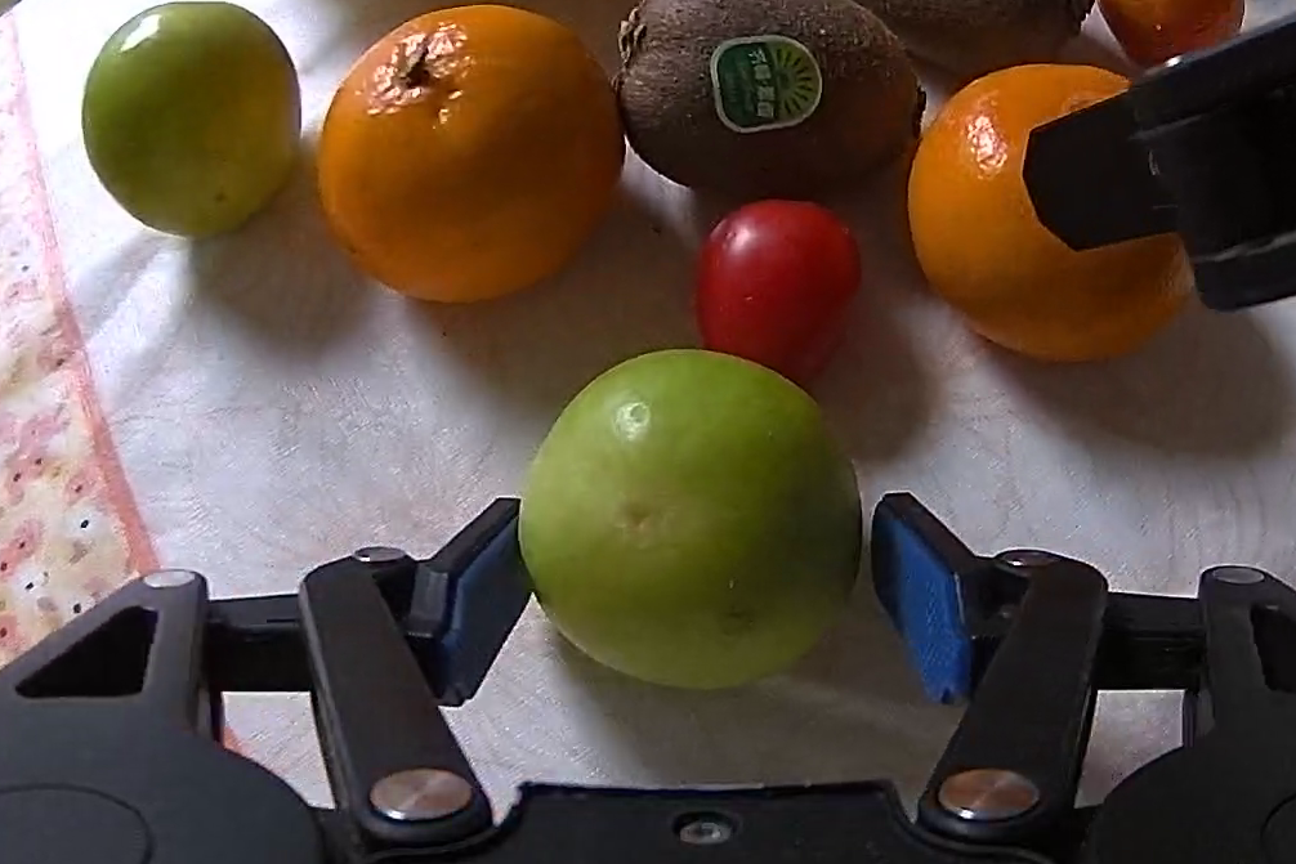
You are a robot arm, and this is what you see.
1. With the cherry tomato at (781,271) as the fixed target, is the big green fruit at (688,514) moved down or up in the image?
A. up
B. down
A.
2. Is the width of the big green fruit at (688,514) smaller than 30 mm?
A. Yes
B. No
B.
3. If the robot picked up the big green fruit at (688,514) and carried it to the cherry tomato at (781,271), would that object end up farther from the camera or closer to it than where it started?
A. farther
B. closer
A.
